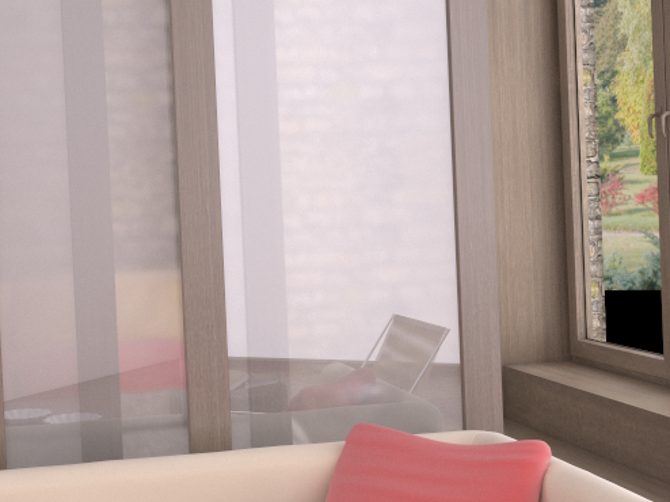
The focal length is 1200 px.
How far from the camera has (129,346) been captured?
2.89 metres

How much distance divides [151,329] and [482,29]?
1112mm

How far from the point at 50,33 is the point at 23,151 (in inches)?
11.4

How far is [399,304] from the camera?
303 centimetres

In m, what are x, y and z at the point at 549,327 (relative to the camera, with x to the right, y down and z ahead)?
(1.00, 0.36, 5.78)

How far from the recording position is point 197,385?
2.88m

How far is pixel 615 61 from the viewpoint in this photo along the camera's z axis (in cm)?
526

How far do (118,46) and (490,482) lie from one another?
132 cm

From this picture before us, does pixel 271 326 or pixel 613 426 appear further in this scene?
pixel 613 426

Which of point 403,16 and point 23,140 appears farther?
point 403,16

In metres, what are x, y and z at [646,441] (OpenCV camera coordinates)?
(1.13, 0.69, 4.55)

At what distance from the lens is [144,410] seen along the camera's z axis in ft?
9.53

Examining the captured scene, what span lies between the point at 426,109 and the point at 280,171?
0.41 meters

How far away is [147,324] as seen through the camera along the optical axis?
290 cm

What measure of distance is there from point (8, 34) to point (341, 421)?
1.24 meters

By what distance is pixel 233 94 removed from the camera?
289cm

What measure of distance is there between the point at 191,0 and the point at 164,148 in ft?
1.18

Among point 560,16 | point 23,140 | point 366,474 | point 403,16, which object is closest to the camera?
point 366,474

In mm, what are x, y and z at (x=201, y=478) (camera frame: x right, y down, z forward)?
(-294, 499, 2640)

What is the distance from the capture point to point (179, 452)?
293 cm

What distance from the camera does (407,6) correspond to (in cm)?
300

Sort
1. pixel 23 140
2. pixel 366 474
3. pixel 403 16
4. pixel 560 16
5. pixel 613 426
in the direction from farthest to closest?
pixel 560 16
pixel 613 426
pixel 403 16
pixel 23 140
pixel 366 474

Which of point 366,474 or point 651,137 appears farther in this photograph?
point 651,137
